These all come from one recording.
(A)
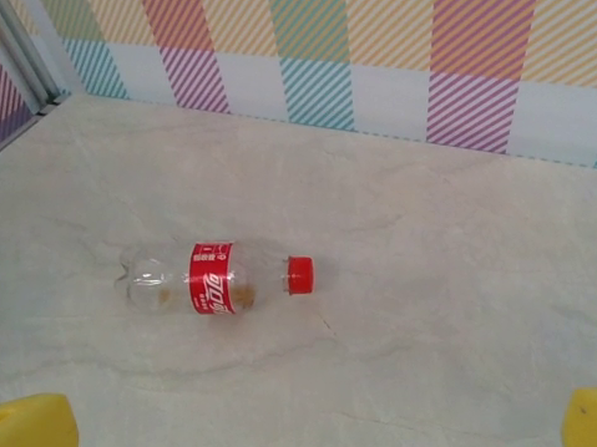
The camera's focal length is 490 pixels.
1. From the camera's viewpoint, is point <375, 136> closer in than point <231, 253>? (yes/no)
No
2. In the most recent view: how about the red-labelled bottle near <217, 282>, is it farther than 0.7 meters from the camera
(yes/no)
No
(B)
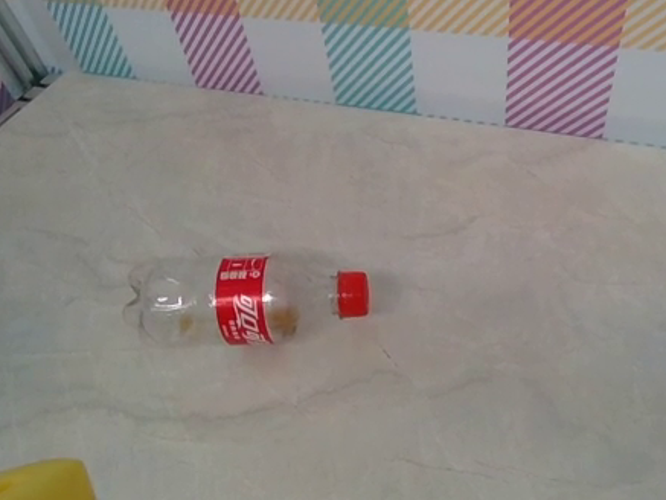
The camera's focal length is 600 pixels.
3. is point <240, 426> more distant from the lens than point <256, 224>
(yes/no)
No
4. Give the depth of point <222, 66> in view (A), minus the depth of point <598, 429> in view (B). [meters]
0.274 meters
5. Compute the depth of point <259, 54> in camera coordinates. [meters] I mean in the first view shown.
0.574 meters
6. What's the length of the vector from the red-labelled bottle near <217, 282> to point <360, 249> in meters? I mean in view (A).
0.140 meters
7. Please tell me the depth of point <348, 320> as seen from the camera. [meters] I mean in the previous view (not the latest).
0.399 meters
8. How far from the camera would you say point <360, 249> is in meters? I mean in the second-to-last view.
0.449 meters
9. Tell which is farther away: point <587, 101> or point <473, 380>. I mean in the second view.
Point <587, 101>
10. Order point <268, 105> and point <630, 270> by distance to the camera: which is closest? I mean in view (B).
Point <630, 270>
